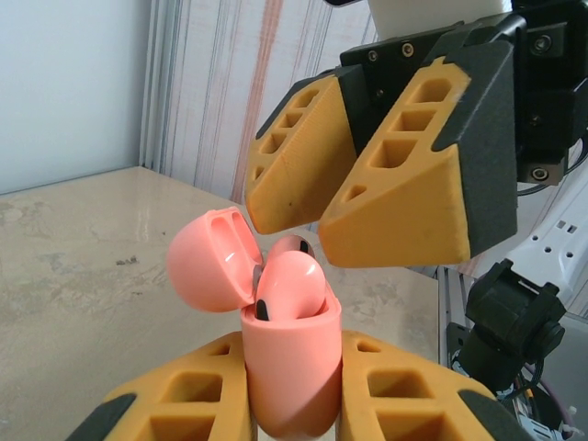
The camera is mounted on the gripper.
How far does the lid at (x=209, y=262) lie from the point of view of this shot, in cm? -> That's 7 centimeters.
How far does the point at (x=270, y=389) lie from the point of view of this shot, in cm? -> That's 7 centimeters.
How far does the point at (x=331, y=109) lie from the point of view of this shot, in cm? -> That's 14 centimeters.
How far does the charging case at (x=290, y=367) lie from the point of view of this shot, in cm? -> That's 7 centimeters.
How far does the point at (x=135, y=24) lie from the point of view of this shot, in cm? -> That's 80 centimeters.
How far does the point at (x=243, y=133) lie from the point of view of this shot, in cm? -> That's 81 centimeters.
